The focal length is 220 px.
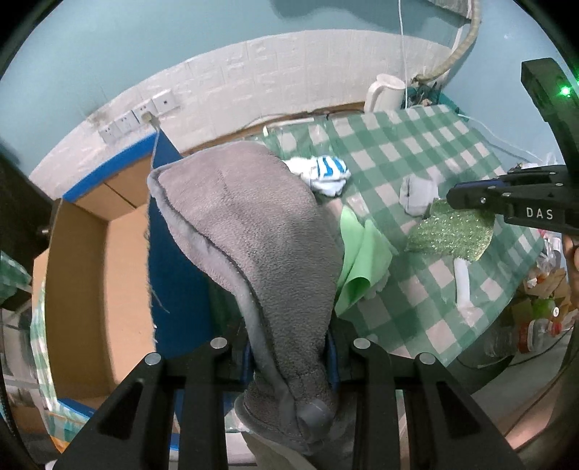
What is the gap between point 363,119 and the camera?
331mm

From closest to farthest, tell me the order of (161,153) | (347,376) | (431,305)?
1. (347,376)
2. (161,153)
3. (431,305)

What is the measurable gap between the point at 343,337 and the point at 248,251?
0.054 m

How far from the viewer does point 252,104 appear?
72.9 centimetres

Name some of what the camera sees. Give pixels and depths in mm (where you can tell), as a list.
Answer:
- grey fleece cloth [250, 231]: 103 mm
- open cardboard box [91, 253]
- glittery green fabric [452, 231]: 161 mm

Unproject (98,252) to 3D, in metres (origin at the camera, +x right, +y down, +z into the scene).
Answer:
(-0.322, 0.015, 0.275)

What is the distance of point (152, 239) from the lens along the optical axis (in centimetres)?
14.8

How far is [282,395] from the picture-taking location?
2.84 inches

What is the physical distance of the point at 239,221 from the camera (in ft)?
0.351

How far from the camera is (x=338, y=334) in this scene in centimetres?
8.4

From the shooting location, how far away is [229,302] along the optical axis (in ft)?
0.758

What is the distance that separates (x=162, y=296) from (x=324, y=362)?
12.4cm

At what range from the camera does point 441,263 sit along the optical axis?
248mm

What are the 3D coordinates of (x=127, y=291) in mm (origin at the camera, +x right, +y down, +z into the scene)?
(-233, 69, 255)

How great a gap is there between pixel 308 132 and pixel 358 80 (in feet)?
2.340

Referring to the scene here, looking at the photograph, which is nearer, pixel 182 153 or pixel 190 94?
pixel 190 94

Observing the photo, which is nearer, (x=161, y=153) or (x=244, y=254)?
(x=244, y=254)

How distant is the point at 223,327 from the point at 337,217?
0.629 ft
